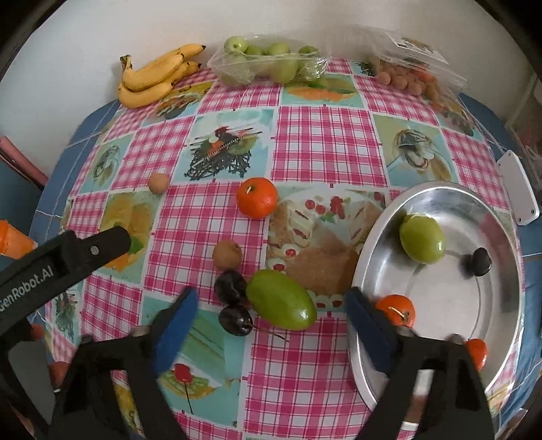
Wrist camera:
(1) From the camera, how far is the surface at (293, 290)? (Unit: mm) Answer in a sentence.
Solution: The camera is separated from the surface at (293, 290) by 143 mm.
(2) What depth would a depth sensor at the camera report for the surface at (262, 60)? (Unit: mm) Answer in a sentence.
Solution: The surface at (262, 60) appears at a camera distance of 220 mm.
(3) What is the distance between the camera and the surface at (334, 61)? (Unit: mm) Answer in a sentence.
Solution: Looking through the camera, the surface at (334, 61) is about 293 mm away.
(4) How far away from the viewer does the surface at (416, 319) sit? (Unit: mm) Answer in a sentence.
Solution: The photo places the surface at (416, 319) at a depth of 144 mm.
